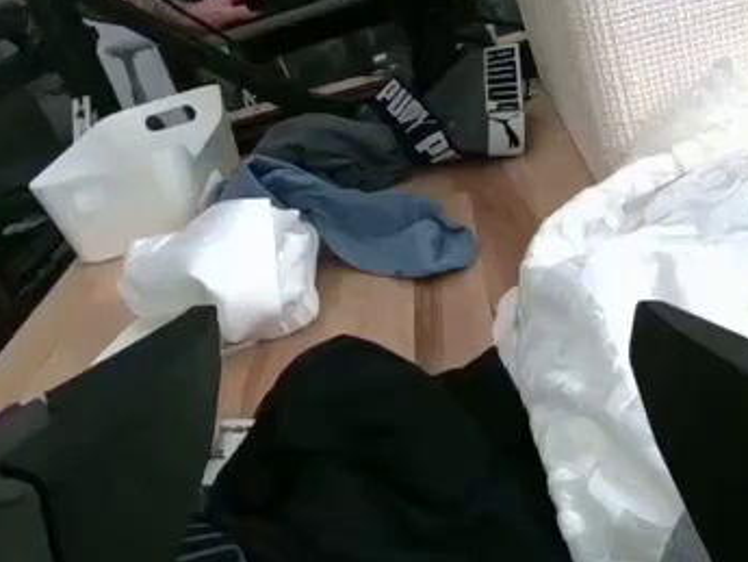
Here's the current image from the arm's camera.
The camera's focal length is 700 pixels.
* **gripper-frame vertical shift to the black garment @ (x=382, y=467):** 13.6 centimetres down
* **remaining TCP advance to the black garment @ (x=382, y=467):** 12.6 centimetres
